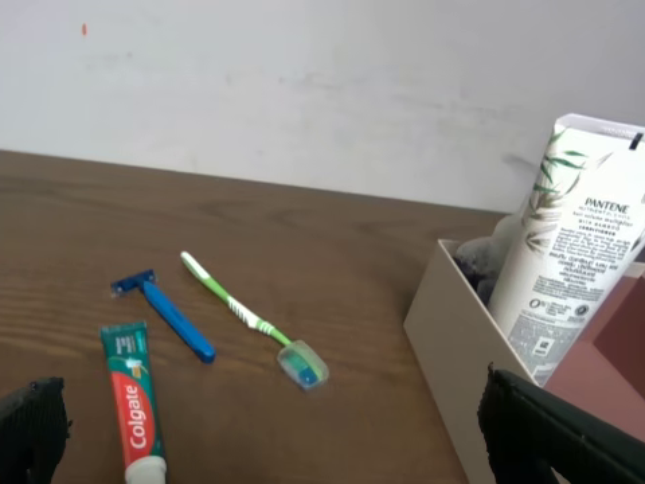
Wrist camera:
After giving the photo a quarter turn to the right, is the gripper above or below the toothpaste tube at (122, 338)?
below
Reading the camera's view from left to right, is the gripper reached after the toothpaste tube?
yes
